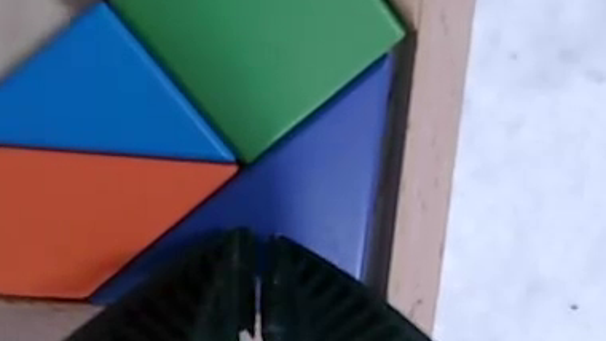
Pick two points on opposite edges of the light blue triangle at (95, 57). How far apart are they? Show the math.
True size: about 2.3 cm
Edges: (88, 152), (99, 4)
Size in the image = sqrt((99 - 88)^2 + (152 - 4)^2) = 148 px
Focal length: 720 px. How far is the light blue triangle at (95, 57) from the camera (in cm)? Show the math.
Distance = focal length * true size / size in the image = 720 * 2.3 / 148 = 11.2 cm
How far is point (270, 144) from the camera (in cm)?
12.0
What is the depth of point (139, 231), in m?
0.121
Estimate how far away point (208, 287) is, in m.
0.110
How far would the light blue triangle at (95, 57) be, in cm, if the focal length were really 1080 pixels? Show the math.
Distance = focal length * true size / size in the image = 1080 * 2.3 / 148 = 16.8 cm
